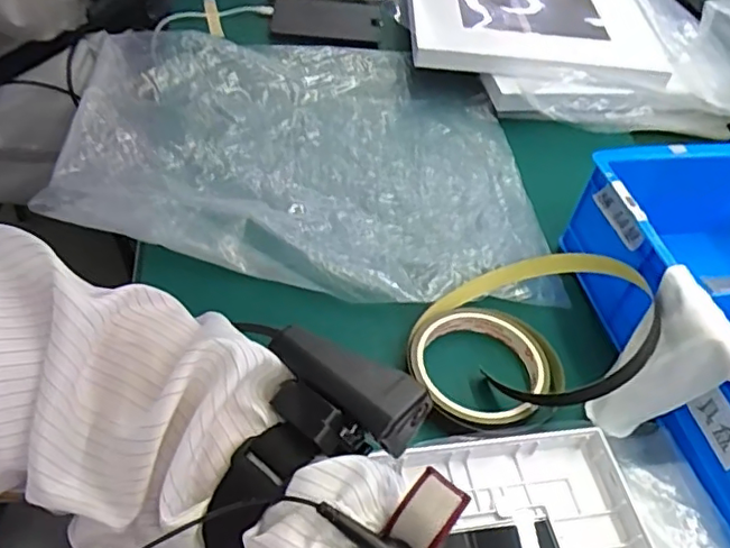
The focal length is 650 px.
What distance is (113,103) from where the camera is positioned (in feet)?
1.865

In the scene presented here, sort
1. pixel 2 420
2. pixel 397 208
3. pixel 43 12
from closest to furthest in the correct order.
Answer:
pixel 2 420 < pixel 397 208 < pixel 43 12

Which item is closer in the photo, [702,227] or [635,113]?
[702,227]

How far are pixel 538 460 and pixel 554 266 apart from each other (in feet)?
0.461

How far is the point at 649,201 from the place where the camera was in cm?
51.4

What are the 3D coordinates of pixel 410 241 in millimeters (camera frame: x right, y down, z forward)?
(35, -25, 505)

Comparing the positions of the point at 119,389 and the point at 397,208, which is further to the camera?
the point at 397,208

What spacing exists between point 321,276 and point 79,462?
23.0cm

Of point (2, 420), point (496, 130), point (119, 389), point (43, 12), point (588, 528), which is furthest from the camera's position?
point (43, 12)

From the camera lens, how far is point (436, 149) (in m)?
0.601

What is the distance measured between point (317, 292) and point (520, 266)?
0.477 ft

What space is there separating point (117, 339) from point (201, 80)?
1.261 feet

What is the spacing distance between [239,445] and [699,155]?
41.1 centimetres

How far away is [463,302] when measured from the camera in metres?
0.464

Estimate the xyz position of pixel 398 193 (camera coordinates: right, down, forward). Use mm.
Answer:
(28, -67, 550)

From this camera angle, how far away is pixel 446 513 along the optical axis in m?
0.231

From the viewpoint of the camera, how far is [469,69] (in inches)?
25.33

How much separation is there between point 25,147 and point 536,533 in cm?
86.3

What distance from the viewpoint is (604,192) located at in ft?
1.509

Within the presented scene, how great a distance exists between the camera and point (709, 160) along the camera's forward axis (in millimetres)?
498

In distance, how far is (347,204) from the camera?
53.1 cm

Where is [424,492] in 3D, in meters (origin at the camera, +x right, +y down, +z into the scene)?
(0.022, 0.080, 0.235)

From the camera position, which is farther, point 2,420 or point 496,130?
point 496,130
